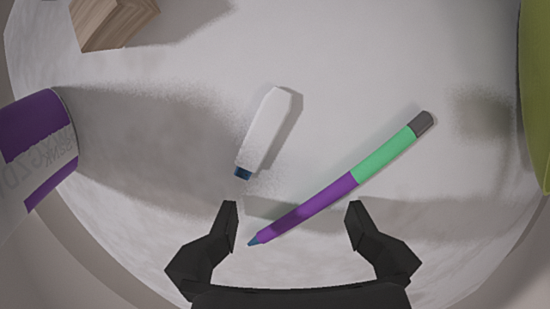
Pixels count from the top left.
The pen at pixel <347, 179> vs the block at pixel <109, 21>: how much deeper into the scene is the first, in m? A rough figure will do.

0.05

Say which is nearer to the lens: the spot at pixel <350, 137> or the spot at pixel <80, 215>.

spot at pixel <350, 137>

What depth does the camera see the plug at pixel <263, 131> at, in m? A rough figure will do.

0.09

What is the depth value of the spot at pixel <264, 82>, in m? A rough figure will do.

0.08

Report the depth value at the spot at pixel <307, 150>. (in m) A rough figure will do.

0.09

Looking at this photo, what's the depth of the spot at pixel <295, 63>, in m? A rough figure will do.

0.08

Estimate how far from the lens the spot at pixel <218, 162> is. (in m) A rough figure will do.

0.10

